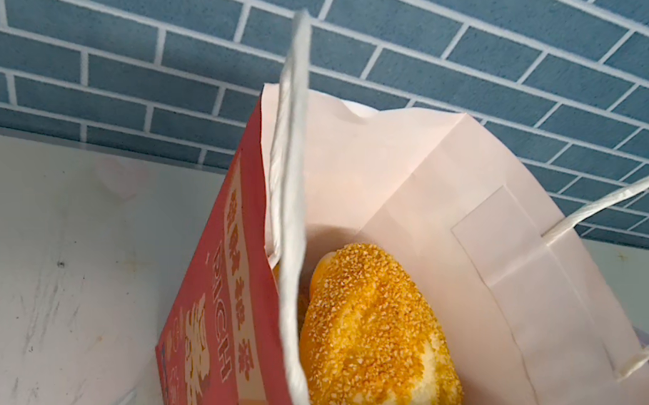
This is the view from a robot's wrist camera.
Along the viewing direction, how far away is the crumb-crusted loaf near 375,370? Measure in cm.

About 22.6 cm.

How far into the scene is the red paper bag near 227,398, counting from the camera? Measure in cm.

About 18.5 cm.

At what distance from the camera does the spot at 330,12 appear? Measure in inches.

About 16.8 in.

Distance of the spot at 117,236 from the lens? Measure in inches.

About 16.9 in.

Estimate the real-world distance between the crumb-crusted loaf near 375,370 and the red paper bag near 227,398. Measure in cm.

About 7.6 cm.

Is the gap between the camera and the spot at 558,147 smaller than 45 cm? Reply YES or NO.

NO.

